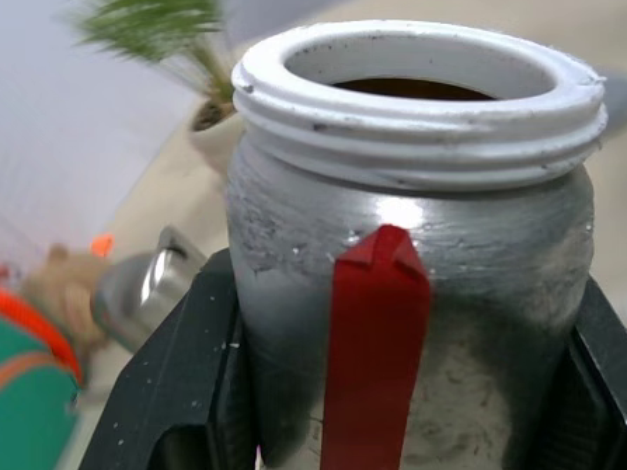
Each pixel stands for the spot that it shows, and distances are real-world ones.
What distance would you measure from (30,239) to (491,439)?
0.66 metres

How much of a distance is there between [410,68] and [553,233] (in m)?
0.03

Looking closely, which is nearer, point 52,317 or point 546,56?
point 546,56

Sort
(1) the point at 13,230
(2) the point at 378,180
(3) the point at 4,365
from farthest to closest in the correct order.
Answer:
1. (1) the point at 13,230
2. (3) the point at 4,365
3. (2) the point at 378,180

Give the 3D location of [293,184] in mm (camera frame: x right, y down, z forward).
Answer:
(-2, -5, 58)

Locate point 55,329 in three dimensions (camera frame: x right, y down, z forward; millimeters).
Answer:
(-195, 71, 428)

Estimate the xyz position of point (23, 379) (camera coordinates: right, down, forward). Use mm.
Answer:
(-200, 100, 390)

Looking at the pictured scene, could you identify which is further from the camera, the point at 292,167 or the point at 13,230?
the point at 13,230

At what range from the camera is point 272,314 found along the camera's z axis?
0.06m

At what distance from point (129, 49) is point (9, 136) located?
0.971 feet

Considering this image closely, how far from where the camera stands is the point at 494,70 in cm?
6.9

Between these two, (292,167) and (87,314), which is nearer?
(292,167)

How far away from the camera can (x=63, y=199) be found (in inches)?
26.07

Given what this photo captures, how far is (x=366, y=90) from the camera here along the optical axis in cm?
7.4

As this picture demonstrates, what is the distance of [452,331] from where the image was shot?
0.06 m

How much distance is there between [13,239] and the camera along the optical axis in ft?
2.02

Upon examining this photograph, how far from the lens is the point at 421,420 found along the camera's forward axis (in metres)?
0.06

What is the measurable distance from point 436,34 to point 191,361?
1.99 inches

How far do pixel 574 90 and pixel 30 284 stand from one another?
46.6 centimetres

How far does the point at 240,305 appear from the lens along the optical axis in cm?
6.9

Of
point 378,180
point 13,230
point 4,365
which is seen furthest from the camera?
point 13,230

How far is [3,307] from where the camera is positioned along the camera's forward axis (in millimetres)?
393

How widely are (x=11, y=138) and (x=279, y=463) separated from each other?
66.4 cm
